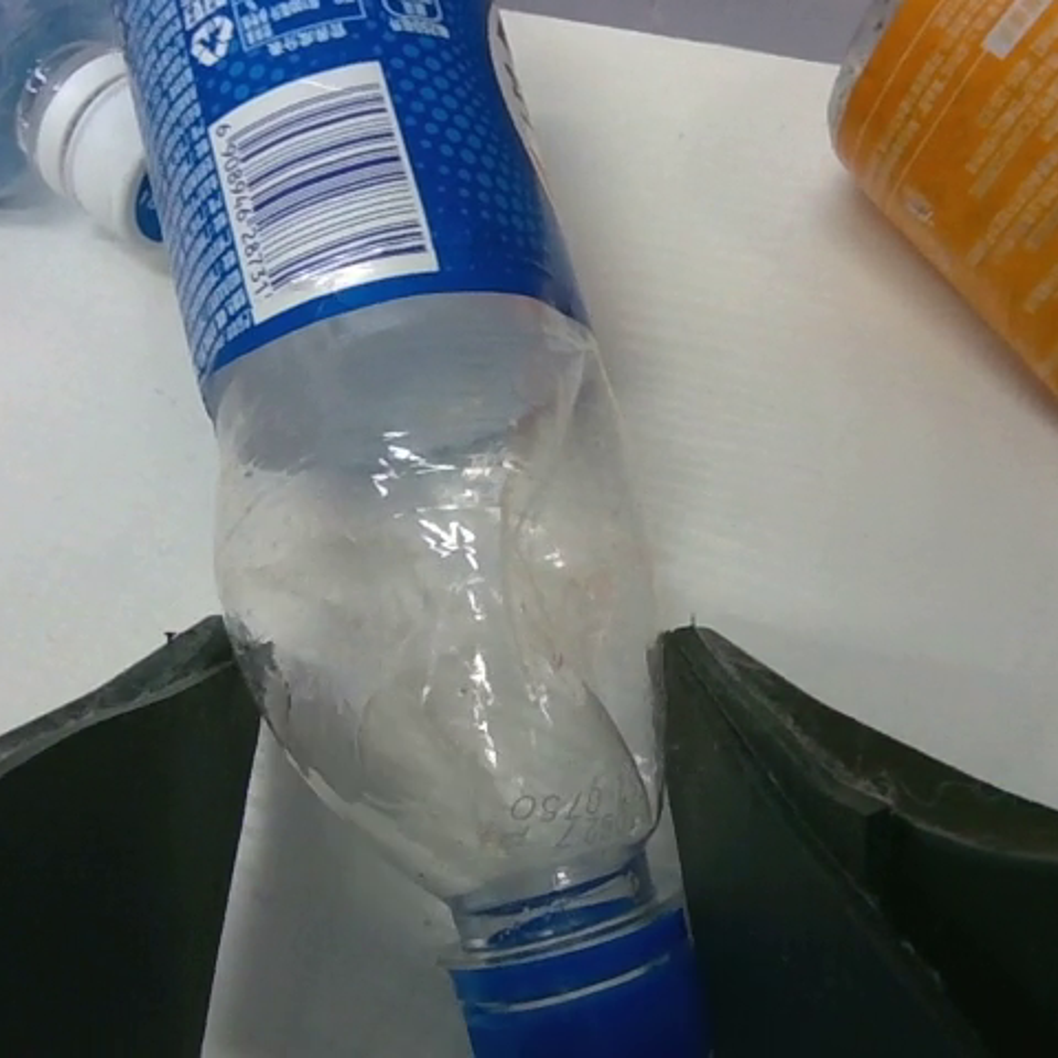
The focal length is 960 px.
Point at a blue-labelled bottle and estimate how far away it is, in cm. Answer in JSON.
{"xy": [435, 567], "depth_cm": 11.1}
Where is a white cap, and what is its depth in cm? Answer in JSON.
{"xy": [91, 155], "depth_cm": 17.9}
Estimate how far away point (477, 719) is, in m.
0.11
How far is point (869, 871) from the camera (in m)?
0.07
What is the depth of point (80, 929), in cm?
8.1
